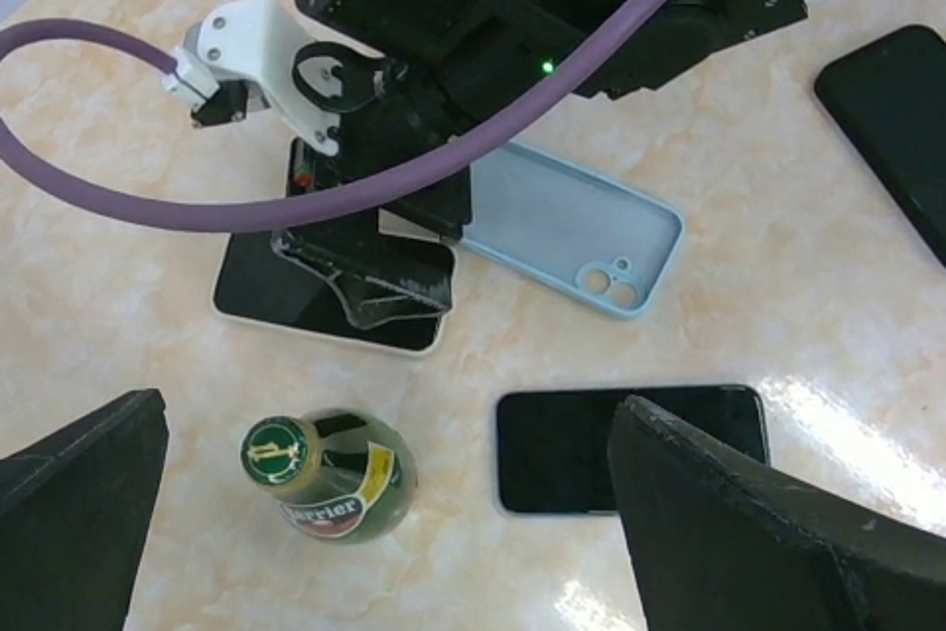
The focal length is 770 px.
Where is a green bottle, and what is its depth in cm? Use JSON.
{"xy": [337, 470], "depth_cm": 31.4}
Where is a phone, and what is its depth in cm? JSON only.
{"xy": [903, 95], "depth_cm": 45.4}
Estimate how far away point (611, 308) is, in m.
0.452
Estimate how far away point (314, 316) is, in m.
0.481
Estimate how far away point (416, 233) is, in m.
0.404
